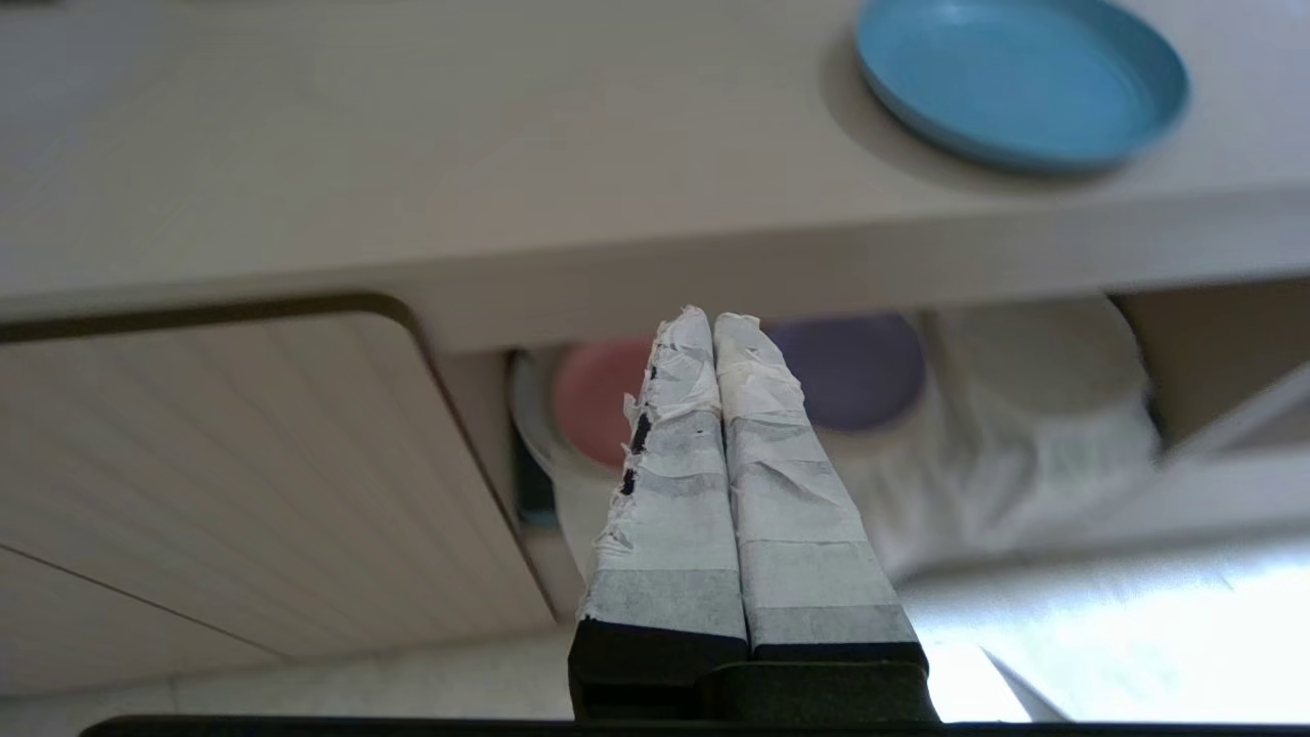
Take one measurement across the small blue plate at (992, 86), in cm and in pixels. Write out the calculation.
True size ≈ 18.2 cm
Opposite edges: (872, 86), (1189, 86)
Apparent size = 1189 - 872 = 317 px
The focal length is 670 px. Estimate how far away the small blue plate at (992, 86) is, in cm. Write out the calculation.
Depth = focal length · true size / apparent size = 670 · 18.2 / 317 = 38.5 cm
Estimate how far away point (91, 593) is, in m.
0.589
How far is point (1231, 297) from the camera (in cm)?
67.9
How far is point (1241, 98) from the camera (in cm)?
41.6
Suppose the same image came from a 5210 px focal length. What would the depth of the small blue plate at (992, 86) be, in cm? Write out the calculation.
Depth = focal length · true size / apparent size = 5210 · 18.2 / 317 = 299.1 cm
